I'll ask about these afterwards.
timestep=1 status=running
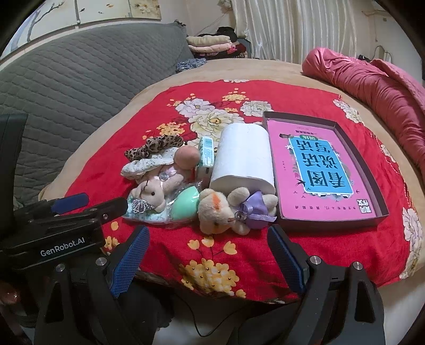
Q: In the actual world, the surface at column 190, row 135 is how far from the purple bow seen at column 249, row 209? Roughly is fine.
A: Approximately 27 cm
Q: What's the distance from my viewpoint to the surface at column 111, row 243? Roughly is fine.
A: Approximately 23 cm
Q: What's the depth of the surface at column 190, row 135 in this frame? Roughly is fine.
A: Approximately 40 cm
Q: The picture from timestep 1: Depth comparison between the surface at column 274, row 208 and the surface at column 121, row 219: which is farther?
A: The surface at column 121, row 219
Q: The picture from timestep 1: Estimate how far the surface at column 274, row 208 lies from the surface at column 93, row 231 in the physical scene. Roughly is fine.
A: Approximately 19 cm
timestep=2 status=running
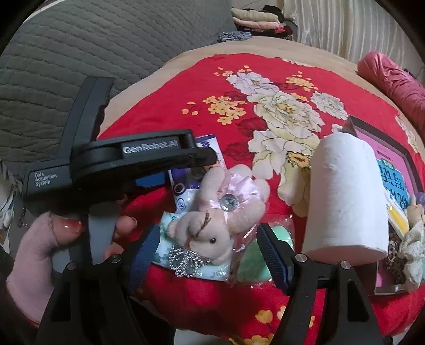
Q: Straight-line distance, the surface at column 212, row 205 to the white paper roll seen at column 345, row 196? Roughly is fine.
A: Approximately 11 cm
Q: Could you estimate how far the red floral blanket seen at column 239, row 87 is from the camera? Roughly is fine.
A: Approximately 35 cm
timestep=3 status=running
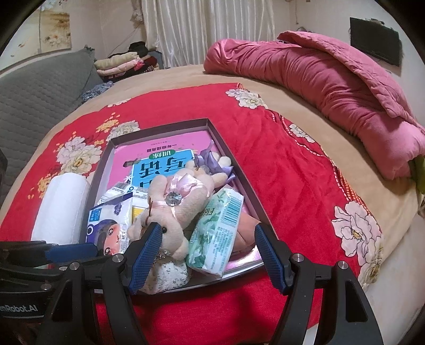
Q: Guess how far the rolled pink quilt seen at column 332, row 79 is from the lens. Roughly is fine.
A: Approximately 33 cm
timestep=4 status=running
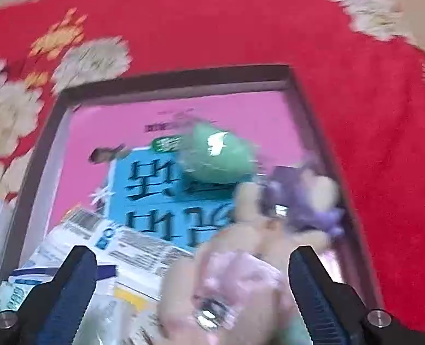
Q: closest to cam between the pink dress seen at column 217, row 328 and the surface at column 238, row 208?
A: The pink dress seen at column 217, row 328
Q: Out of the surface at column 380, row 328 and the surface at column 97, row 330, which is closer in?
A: The surface at column 380, row 328
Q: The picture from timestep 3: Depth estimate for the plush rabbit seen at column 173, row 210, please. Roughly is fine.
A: Approximately 14 cm
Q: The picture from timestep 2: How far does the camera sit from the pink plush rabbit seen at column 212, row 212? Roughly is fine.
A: Approximately 13 cm
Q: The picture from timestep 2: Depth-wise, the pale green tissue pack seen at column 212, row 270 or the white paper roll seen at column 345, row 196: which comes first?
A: The white paper roll
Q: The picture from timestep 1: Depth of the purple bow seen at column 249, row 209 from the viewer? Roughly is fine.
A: Approximately 19 cm
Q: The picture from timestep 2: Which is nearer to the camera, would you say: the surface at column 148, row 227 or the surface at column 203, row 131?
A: The surface at column 148, row 227
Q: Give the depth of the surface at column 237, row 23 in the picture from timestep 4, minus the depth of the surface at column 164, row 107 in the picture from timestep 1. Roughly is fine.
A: -14 cm
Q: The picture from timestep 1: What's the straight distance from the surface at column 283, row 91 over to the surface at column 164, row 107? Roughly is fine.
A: Approximately 48 cm
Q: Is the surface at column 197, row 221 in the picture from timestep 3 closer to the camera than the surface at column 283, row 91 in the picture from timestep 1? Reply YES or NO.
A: YES
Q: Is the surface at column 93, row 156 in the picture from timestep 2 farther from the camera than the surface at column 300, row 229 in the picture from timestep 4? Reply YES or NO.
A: NO
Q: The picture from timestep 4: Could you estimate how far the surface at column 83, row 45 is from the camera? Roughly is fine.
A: Approximately 43 cm
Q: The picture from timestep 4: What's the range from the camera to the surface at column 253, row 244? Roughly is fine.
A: Approximately 16 cm
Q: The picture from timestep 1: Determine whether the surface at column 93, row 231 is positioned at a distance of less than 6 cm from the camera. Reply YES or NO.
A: NO
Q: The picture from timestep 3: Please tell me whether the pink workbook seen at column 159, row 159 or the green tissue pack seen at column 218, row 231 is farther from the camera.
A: The pink workbook
